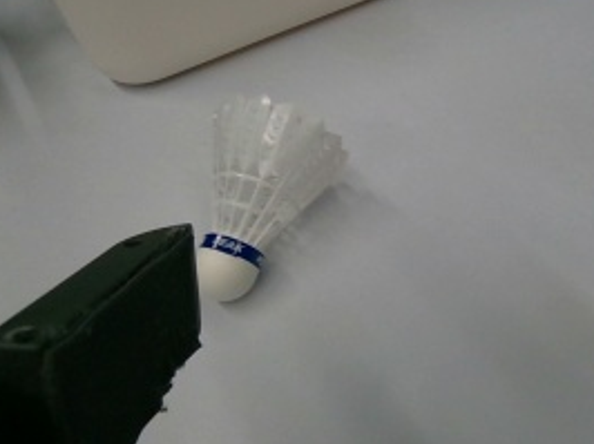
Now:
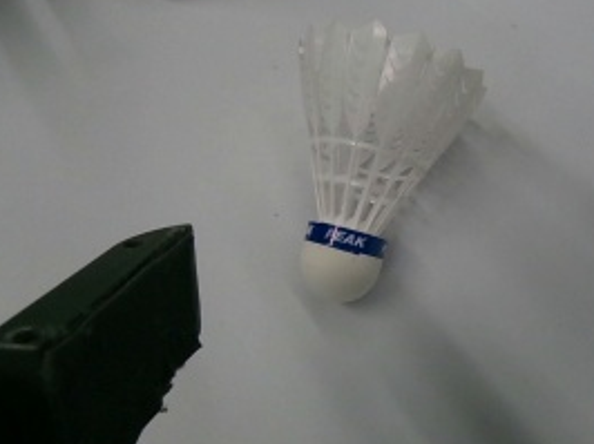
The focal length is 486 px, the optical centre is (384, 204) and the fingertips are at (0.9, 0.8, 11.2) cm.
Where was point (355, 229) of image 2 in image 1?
[237, 238]
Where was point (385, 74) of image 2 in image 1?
[267, 129]
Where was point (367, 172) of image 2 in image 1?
[250, 198]
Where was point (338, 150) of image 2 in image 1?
[231, 181]
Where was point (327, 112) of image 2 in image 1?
[226, 155]
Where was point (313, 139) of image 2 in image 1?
[215, 175]
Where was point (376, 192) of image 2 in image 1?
[255, 213]
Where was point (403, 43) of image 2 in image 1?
[282, 110]
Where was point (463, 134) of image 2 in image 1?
[335, 190]
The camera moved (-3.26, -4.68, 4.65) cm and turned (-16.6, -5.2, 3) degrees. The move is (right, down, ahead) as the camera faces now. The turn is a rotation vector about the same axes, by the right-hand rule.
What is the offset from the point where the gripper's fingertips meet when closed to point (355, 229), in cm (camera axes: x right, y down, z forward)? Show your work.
In image 1: (237, 238)
Lens distortion: small
With the camera's turn undone = (237, 238) rotated by (16.6, 5.2, -3) degrees = (280, 103)
Disparity in y = 103 - 229 = -126 px
Pixels from centre = 103 - 204 = -101 px
Depth = (focal length · move down - pixels from centre · move ahead) / disparity = (486 · (-4.68) - (-101) · 4.65) / (-126) = (-2274.48 - (-469.65)) / (-126) = -1804.83 / (-126) = 14.3 cm
Right of the camera = (x - centre x) · depth / focal length = (355 - 384) · 14.3 / 486 = -0.9 cm
Down from the camera = (y - centre y) · depth / focal length = (229 - 204) · 14.3 / 486 = 0.7 cm
From the fingertips = (right, down, depth) - fingertips = (-0.9, 0.7, 14.3) - (0.9, 0.8, 11.2) = (-1.8, -0.1, 3.1) cm
Between the fingers? no
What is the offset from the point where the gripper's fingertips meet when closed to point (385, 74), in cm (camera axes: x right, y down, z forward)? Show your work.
In image 1: (267, 129)
Lens distortion: small
With the camera's turn undone = (267, 129) rotated by (16.6, 5.2, -3) degrees = (297, -18)
Disparity in y = -18 - 74 = -92 px
Pixels from centre = -18 - 204 = -222 px
Depth = (focal length · move down - pixels from centre · move ahead) / disparity = (486 · (-4.68) - (-222) · 4.65) / (-92) = (-2274.48 - (-1032.3)) / (-92) = -1242.18 / (-92) = 13.5 cm
Right of the camera = (x - centre x) · depth / focal length = (385 - 384) · 13.5 / 486 = 0.0 cm
Down from the camera = (y - centre y) · depth / focal length = (74 - 204) · 13.5 / 486 = -3.6 cm
From the fingertips = (right, down, depth) - fingertips = (0.0, -3.6, 13.5) - (0.9, 0.8, 11.2) = (-0.9, -4.4, 2.3) cm
Between the fingers? no
